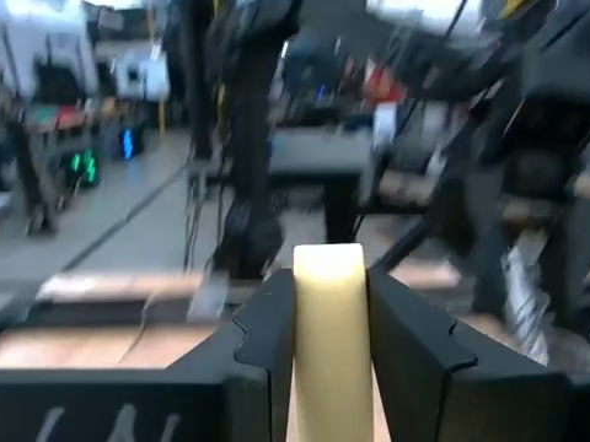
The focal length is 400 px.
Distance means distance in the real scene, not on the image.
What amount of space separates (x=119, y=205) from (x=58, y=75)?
181.6 centimetres

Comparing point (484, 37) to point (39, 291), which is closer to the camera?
point (484, 37)

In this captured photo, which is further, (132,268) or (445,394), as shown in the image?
(132,268)

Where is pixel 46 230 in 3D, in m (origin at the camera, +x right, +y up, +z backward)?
(-2.137, -0.079, -3.392)

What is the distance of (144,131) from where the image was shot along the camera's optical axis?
17.511 ft

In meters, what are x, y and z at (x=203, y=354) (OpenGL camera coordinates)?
(-0.015, -0.021, -0.063)

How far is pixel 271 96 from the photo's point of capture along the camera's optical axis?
0.50 metres

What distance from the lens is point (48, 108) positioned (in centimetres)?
447.5

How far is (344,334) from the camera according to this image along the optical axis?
0.308 ft

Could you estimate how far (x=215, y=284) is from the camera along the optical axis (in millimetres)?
632

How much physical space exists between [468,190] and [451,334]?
18.6cm

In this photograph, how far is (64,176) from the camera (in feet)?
14.44

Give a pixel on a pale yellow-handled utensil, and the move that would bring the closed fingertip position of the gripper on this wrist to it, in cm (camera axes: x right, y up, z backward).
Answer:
(331, 332), offset (-0.1, -0.6, 1.6)

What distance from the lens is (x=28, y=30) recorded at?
14.036 ft

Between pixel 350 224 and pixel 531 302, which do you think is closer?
pixel 531 302

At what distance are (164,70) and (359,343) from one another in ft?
18.29

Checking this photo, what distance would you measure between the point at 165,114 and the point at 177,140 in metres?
0.36

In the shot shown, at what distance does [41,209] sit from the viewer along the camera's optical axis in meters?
3.35
